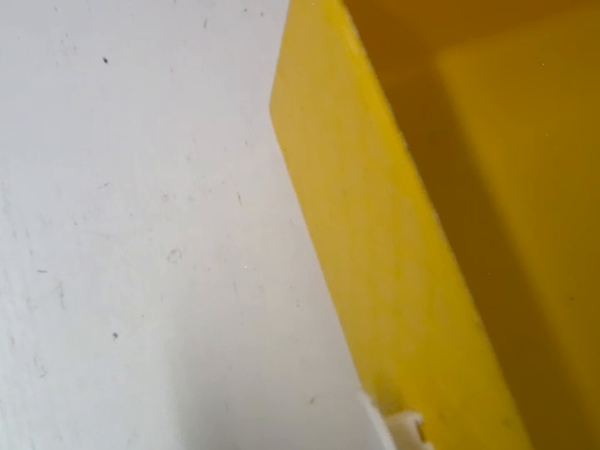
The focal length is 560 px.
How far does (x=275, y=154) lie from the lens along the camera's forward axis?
0.561ft

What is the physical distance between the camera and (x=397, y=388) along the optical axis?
13.1cm

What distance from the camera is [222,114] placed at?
0.171 metres

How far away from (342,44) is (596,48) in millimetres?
116

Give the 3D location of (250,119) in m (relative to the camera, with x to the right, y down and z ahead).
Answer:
(-0.016, -0.030, 0.172)

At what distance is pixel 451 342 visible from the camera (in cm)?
10.1

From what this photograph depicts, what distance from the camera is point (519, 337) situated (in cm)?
16.8

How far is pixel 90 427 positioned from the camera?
149 mm

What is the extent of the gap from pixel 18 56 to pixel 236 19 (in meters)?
0.071

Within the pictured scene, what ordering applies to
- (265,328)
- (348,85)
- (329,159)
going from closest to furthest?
1. (348,85)
2. (329,159)
3. (265,328)

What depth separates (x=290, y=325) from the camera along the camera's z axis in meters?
0.162

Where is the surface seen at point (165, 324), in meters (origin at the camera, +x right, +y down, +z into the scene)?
(-0.040, 0.027, 0.157)

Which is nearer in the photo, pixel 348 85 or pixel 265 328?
pixel 348 85

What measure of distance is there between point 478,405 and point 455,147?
95 millimetres

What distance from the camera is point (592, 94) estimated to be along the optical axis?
0.186 metres

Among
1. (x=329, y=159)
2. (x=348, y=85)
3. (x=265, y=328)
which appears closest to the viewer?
(x=348, y=85)

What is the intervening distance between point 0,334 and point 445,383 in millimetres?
120

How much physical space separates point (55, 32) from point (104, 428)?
115mm

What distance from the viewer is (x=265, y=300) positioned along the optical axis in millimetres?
162

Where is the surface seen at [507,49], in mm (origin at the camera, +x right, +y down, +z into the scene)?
(63, -51, 185)

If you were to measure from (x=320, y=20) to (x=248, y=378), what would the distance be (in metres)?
0.091

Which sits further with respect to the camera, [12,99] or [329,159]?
[12,99]
